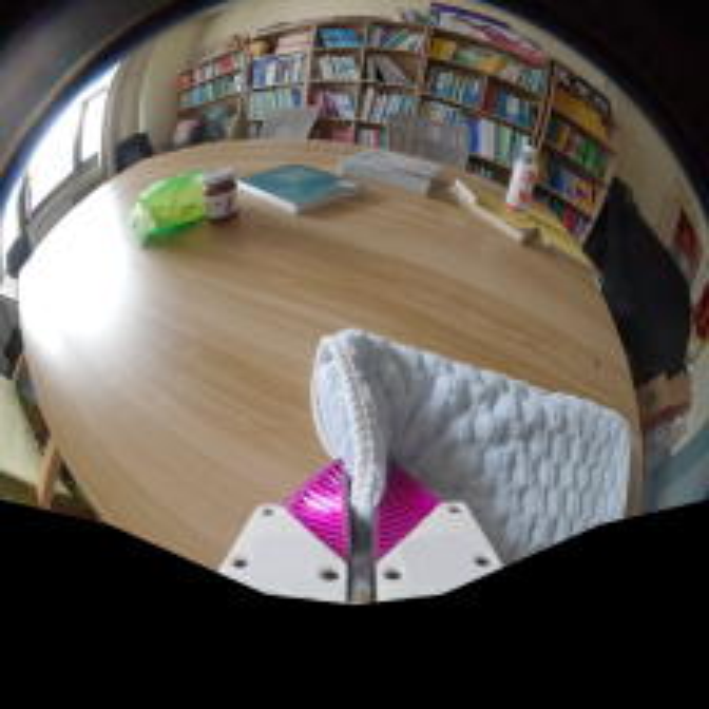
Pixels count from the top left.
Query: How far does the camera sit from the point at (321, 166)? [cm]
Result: 62.3 centimeters
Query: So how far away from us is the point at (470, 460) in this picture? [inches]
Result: 6.7 inches
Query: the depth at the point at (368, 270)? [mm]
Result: 336 millimeters
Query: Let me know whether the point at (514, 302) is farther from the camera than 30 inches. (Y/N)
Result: N
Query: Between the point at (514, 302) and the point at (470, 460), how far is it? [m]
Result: 0.267 meters
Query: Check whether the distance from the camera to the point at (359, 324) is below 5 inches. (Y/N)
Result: N
